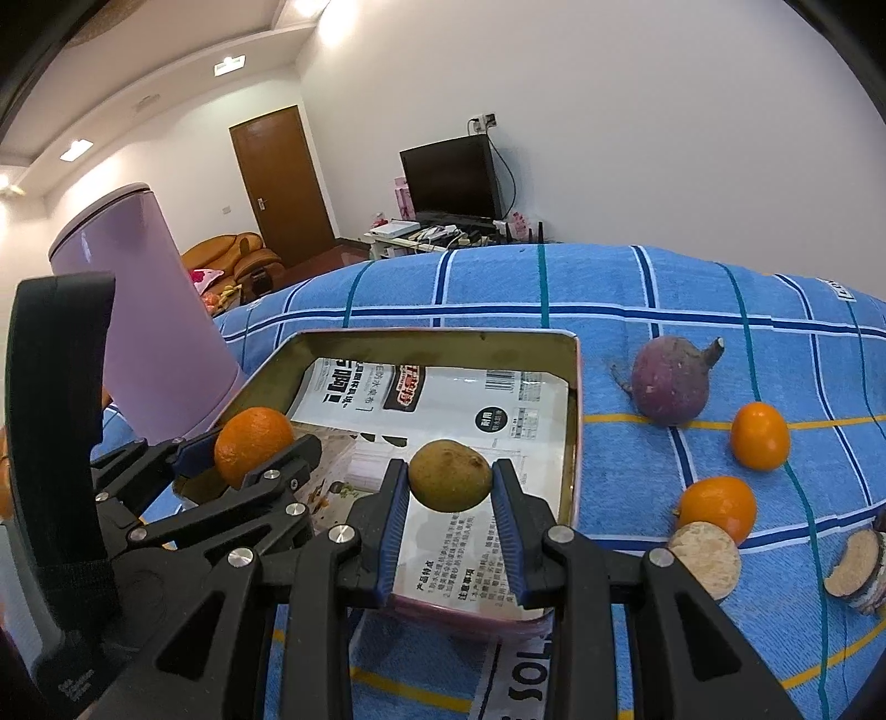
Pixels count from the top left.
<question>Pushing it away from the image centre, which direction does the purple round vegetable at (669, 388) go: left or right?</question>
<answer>right</answer>
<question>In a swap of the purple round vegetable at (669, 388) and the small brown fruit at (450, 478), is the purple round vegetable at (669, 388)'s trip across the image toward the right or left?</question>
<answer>left</answer>
